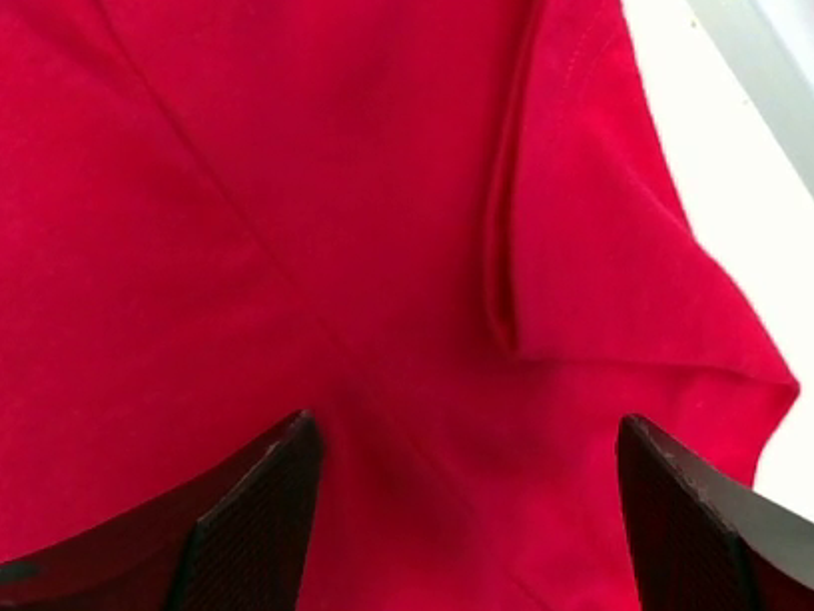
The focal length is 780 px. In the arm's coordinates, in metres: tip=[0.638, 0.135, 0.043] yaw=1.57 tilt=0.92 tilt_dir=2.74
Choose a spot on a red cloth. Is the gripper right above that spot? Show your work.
Red cloth: pixel (238, 148)
Where the gripper would land: (428, 418)
Offset right in the image: about -0.039 m
Offset up in the image: about 0.052 m
Image right, in the arm's axes = (cos(yaw), sin(yaw)) = (cos(1.57), sin(1.57)) = (0.001, 1.000)
Image up, in the arm's axes = (-sin(yaw), cos(yaw)) = (-1.000, 0.001)
Move = offset right * image right + offset up * image up = -0.039 * (0.001, 1.000) + 0.052 * (-1.000, 0.001) = (-0.052, -0.039) m
Target = tip + move = (0.638, 0.135) + (-0.052, -0.039) = (0.586, 0.096) m
Distance to move = sqrt((-0.052)^2 + (-0.039)^2) = 0.065 m
Lined up (within 0.02 m)? 0.065 >= 0.02, so no
